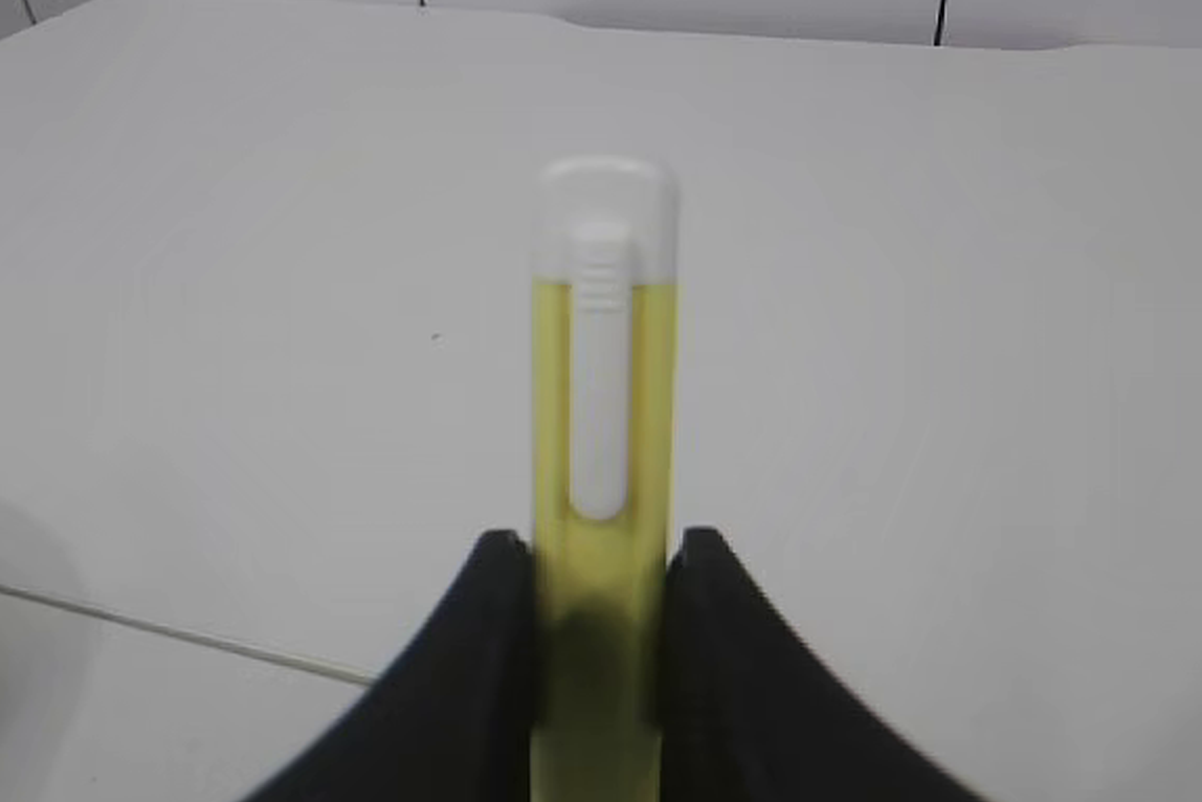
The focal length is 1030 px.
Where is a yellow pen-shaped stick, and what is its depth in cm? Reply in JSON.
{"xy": [606, 233], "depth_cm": 10.1}
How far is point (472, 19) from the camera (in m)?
0.832
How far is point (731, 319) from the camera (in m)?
0.449
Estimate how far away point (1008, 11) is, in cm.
74.2
